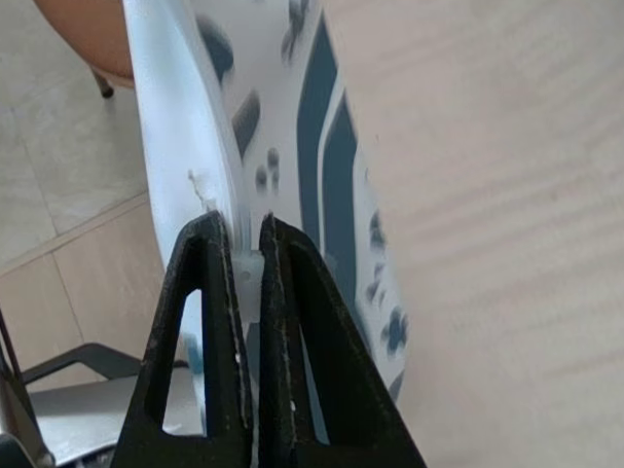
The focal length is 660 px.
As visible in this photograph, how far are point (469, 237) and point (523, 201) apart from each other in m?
0.024

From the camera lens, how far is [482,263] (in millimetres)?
260

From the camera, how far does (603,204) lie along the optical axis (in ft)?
0.865

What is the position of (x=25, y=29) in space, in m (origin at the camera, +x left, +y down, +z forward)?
(0.641, -0.464, 1.403)

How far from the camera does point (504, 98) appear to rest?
0.282 metres

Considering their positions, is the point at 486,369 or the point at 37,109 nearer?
the point at 486,369

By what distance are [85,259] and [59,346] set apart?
166mm

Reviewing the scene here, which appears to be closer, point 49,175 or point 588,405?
point 588,405

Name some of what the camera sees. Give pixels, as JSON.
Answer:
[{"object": "film", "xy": [193, 114]}]

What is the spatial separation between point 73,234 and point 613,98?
1.075 meters

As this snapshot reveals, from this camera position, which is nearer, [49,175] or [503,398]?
[503,398]

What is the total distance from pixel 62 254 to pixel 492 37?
104.9cm

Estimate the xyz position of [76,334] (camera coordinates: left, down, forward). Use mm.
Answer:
(419, 178, 1123)

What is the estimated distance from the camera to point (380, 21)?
30.0cm

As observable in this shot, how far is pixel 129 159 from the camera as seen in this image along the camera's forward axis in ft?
4.041

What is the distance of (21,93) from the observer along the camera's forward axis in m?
1.338

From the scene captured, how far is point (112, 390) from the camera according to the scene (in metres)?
0.804

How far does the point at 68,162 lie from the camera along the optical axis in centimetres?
125.6
